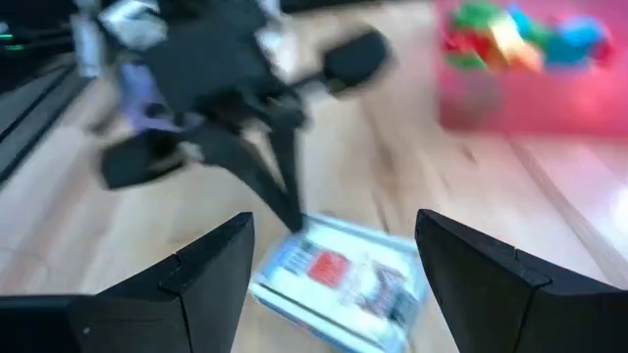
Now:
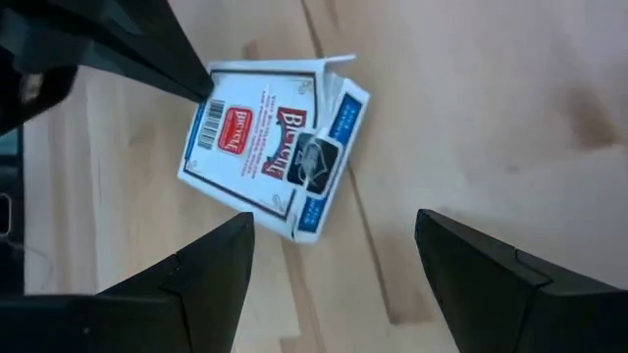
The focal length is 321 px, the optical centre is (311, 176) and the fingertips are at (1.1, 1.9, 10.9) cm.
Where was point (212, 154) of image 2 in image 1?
[300, 280]
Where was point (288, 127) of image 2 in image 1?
[389, 283]
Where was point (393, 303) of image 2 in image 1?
out of view
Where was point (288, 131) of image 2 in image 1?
[389, 286]
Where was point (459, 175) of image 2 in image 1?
out of view
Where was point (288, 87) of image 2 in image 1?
[390, 254]
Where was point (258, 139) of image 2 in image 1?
[356, 283]
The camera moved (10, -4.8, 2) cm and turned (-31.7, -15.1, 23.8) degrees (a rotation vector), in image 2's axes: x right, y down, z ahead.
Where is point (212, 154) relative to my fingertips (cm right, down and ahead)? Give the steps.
In image 1: (300, 280)
Lens distortion: small
With the camera's turn undone = (300, 280) rotated by (31.7, 15.1, -23.8) degrees = (391, 79)
Shift in x = 391 − 212 = 179 px
Pixels from centre = 391 − 311 = 80 px
Depth = (focal length × move right − pixels from centre × move ahead) / shift = (321 × 10 − 80 × 2) / 179 = (3210 − 160) / 179 = 3050 / 179 = 17.0 cm
Right of the camera = (x − centre x) × depth / focal length = (212 − 311) × 17.0 / 321 = -5.2 cm
Down from the camera = (y − centre y) × depth / focal length = (154 − 176) × 17.0 / 321 = -1.2 cm
From the fingertips = (right, down, depth) − fingertips = (-5.2, -1.2, 17.0) − (1.1, 1.9, 10.9) = (-6.3, -3.1, 6.1) cm
Between the fingers? no
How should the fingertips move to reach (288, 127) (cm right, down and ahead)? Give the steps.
In image 1: (389, 283)
Lens distortion: small
With the camera's turn undone = (389, 283) rotated by (31.7, 15.1, -23.8) degrees = (490, 40)
Shift in x = 490 − 288 = 202 px
Pixels from centre = 490 − 311 = 179 px
Depth = (focal length × move right − pixels from centre × move ahead) / shift = (321 × 10 − 179 × 2) / 202 = (3210 − 358) / 202 = 2852 / 202 = 14.1 cm
Right of the camera = (x − centre x) × depth / focal length = (288 − 311) × 14.1 / 321 = -1.0 cm
Down from the camera = (y − centre y) × depth / focal length = (127 − 176) × 14.1 / 321 = -2.2 cm
From the fingertips = (right, down, depth) − fingertips = (-1.0, -2.2, 14.1) − (1.1, 1.9, 10.9) = (-2.1, -4.1, 3.2) cm
Between the fingers? no
